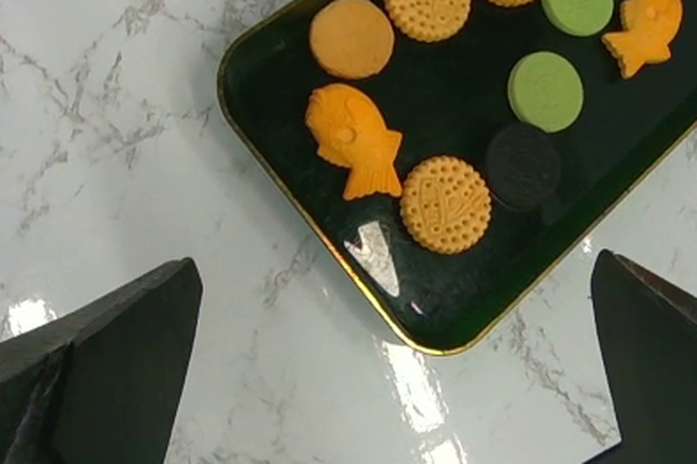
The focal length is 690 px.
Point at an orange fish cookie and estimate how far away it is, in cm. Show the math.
Location: (344, 122)
Opposite edges: (325, 86), (390, 195)
Apparent span = sqrt((390 - 325)^2 + (195 - 86)^2) = 127 px
Physical span: about 6.1 cm
Depth = focal length * physical span / apparent span = 690 * 6.1 / 127 = 33.1 cm
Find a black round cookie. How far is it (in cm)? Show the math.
Location: (521, 159)
Opposite edges: (503, 130), (539, 202)
Apparent span = sqrt((539 - 503)^2 + (202 - 130)^2) = 80 px
Physical span: about 4.2 cm
Depth = focal length * physical span / apparent span = 690 * 4.2 / 80 = 36.2 cm
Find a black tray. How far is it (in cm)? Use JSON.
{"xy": [438, 92], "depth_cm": 36.2}
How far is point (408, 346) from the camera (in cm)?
34.7
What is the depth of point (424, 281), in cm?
34.9
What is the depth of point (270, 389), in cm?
32.2
